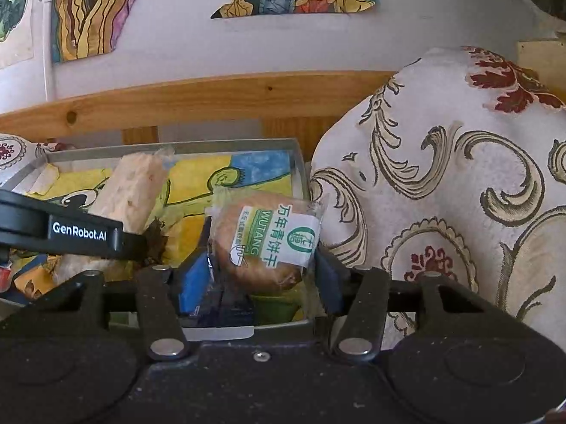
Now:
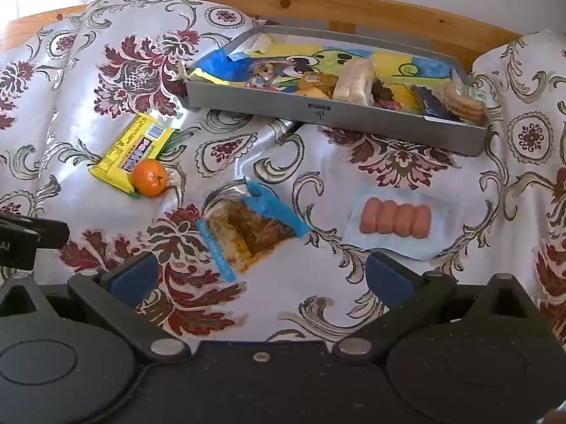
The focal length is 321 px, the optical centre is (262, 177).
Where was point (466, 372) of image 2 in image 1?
on the gripper
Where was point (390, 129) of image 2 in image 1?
hidden
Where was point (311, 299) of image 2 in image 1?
out of view
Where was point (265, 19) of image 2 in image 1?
[56, 143]
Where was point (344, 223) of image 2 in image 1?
out of view
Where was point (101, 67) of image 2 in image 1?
out of view
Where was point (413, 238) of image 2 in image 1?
out of view
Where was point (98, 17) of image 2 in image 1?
out of view
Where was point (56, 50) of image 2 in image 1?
out of view
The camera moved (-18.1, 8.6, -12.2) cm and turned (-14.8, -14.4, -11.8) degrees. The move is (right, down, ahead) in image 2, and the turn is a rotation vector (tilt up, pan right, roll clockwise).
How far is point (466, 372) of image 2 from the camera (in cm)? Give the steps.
Match in image 1: it moves with the camera, so can't triangulate
Estimated depth ≈ 4.0 cm
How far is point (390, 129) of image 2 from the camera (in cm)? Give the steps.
Match in image 1: hidden, so can't triangulate
Estimated depth ≈ 30.7 cm
